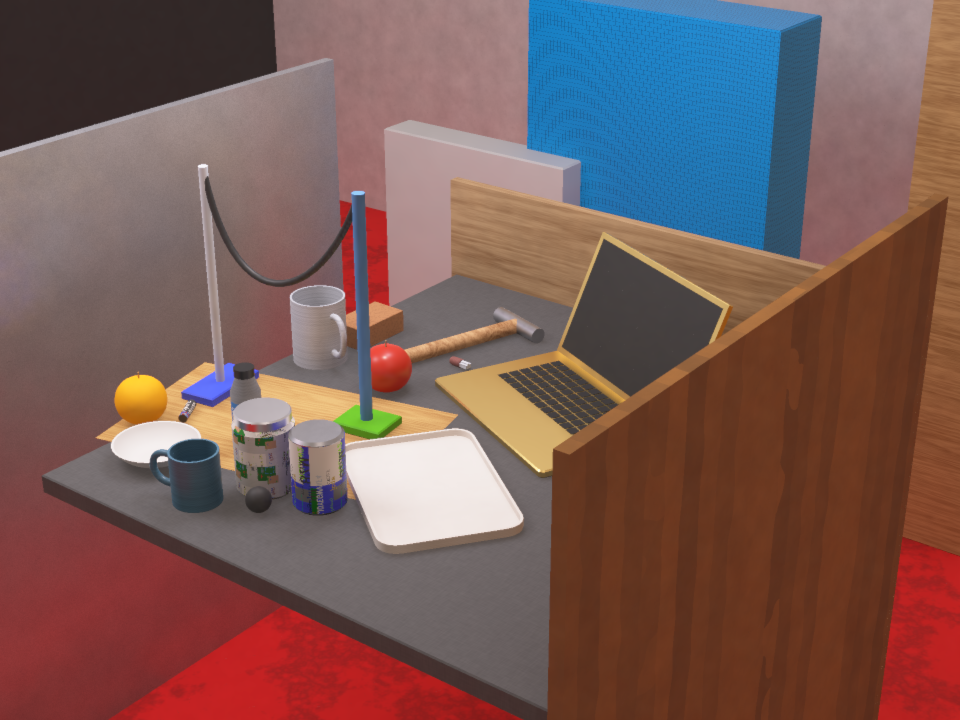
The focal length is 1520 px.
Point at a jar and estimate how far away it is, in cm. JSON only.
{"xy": [262, 445], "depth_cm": 202.2}
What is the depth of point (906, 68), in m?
4.04
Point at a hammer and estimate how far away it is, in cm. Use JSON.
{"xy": [479, 336], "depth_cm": 250.7}
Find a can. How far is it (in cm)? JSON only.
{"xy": [318, 467], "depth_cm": 199.2}
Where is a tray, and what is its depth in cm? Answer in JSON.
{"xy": [429, 491], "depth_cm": 207.9}
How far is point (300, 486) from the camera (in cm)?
201.2
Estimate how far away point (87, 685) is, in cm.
274.1
